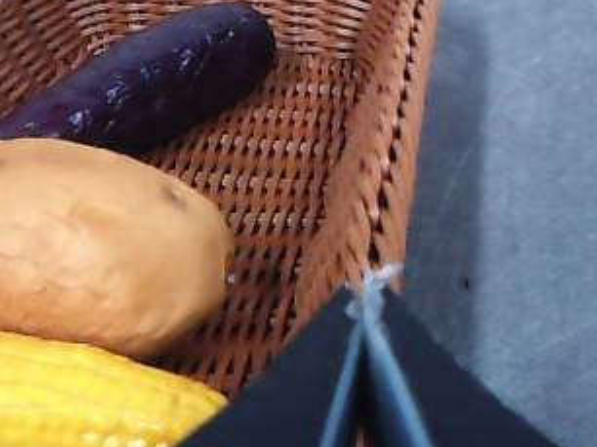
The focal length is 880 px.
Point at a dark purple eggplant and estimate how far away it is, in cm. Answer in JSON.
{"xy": [184, 69], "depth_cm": 32.0}
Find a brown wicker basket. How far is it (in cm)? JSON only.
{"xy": [309, 166], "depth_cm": 32.7}
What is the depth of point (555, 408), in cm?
25.2
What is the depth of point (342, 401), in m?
0.095
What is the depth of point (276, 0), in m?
0.377
